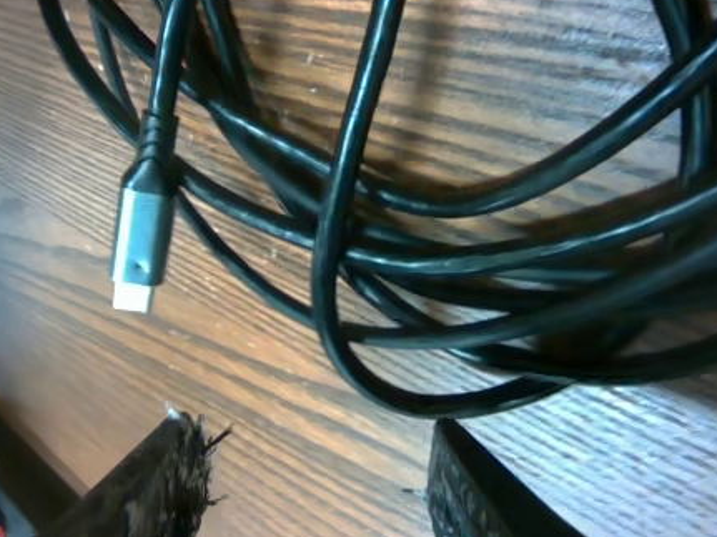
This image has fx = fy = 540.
Question: In the image seen by the wrist camera, must the arm shift upward or downward to aim at the plug seen at (137, 248)?
Answer: up

Question: Is the plug seen at (137, 248) left or right of the gripper, and by how much? A rough figure will do.
Answer: left by 4 cm

Question: I'd like the distance from the camera to the plug seen at (137, 248). A rough figure will do.
Answer: 11 cm

